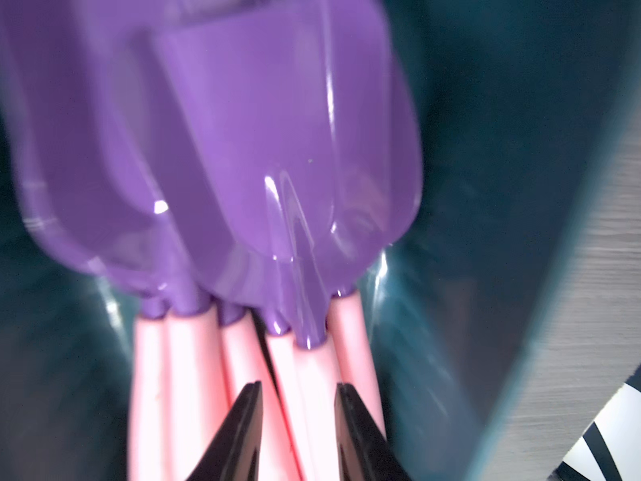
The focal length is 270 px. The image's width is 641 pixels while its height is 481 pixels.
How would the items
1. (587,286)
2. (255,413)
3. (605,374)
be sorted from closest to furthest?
(255,413) < (587,286) < (605,374)

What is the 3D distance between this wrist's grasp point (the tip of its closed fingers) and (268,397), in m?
0.03

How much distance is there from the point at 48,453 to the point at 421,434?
15.0cm

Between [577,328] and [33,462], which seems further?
[577,328]

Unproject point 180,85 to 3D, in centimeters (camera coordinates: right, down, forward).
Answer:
(-3.6, -3.7, 6.8)

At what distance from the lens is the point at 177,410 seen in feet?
0.32

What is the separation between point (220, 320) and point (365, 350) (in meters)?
0.07

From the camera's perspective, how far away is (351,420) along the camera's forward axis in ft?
0.25

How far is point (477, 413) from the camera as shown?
96 mm

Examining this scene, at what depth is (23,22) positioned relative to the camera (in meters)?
0.06

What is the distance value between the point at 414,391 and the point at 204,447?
0.308ft

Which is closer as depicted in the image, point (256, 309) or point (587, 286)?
point (256, 309)

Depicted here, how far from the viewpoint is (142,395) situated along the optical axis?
100mm

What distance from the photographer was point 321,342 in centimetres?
11.1

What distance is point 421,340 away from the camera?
122mm

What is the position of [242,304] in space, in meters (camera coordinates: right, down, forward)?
(-0.032, 0.024, 0.106)

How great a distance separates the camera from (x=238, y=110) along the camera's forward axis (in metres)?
0.07

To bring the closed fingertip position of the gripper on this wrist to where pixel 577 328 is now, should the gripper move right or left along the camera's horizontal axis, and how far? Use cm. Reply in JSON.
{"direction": "right", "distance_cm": 17.6}

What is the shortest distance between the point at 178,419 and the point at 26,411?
0.05m

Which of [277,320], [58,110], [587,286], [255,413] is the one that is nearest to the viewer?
[58,110]

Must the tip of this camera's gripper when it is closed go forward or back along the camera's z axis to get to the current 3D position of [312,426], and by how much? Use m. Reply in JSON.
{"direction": "forward", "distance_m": 0.021}

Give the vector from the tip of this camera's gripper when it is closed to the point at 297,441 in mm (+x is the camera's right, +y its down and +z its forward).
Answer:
(-5, 35, 28)

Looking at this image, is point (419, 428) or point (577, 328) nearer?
point (419, 428)

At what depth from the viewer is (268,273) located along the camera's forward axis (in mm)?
101

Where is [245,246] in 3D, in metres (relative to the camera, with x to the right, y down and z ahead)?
(-0.027, 0.002, 0.094)

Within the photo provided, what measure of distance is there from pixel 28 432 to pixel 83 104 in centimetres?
10.2

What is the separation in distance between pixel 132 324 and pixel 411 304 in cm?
13.3
